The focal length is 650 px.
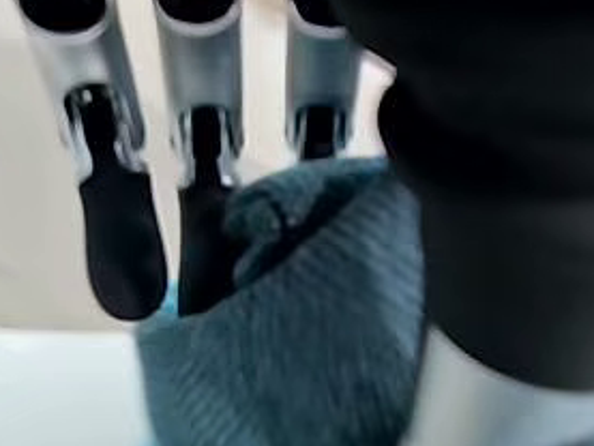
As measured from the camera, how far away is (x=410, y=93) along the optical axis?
6.7 cm

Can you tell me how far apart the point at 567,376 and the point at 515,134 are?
29mm

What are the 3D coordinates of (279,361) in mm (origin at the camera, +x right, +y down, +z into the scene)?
(-3, 24, 109)

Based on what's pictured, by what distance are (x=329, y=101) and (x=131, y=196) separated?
5.4 centimetres

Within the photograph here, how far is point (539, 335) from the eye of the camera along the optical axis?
70 mm

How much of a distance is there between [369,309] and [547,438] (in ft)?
0.113

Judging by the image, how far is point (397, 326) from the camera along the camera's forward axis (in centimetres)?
10.2

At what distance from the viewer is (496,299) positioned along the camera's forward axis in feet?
0.228

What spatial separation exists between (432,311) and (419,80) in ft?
0.094

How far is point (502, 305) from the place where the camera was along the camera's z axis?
0.070m

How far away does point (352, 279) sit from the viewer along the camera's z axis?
10.7cm

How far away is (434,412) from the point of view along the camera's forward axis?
0.278 feet

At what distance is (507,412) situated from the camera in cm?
7.7

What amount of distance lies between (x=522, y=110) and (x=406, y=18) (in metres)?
0.013

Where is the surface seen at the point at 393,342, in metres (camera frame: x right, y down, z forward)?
(0.015, 0.019, 0.102)

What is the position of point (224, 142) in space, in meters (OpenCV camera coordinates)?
(-0.017, -0.018, 0.148)

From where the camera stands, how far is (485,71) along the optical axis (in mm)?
60
